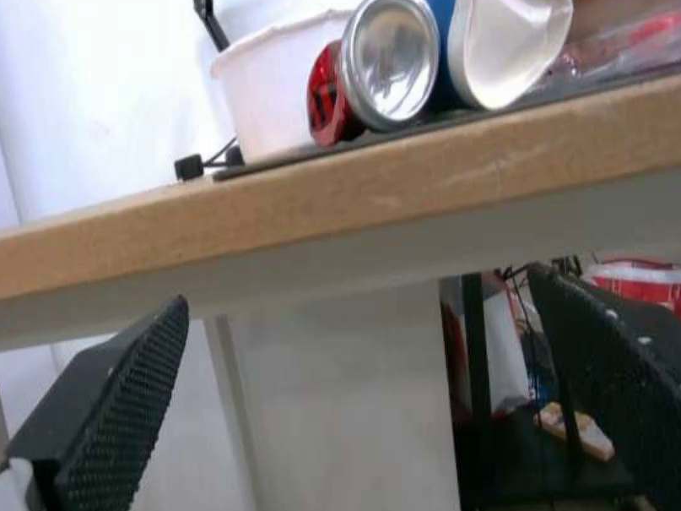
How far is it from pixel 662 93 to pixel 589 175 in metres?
0.028

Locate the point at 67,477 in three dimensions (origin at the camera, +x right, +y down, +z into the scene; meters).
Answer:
(-0.043, 0.026, 0.062)

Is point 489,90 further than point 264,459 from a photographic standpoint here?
No

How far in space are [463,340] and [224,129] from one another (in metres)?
0.707

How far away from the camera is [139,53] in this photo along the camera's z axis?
0.811m

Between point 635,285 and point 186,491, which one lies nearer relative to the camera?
point 186,491

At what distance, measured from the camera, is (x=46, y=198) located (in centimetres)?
88.9

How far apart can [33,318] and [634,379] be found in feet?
0.854

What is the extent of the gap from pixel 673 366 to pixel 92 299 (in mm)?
230

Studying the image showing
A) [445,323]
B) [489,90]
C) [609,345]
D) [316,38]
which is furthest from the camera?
[445,323]

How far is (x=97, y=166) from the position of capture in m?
0.864

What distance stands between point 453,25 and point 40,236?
208 millimetres

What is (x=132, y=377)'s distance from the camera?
83mm

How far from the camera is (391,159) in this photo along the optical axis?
0.150 meters

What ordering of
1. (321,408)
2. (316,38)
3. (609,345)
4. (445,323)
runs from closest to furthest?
(609,345) < (316,38) < (321,408) < (445,323)

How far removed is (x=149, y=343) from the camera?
0.298 ft

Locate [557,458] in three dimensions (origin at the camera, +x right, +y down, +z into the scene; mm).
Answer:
(525, 369, 1015)

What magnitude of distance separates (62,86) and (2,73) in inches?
5.72

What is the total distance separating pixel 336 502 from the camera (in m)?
0.940

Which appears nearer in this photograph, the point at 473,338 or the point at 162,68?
the point at 162,68

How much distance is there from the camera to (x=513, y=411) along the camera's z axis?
1184 millimetres

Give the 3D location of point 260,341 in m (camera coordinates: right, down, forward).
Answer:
(-0.174, 0.141, 0.887)

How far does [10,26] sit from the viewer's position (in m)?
0.826
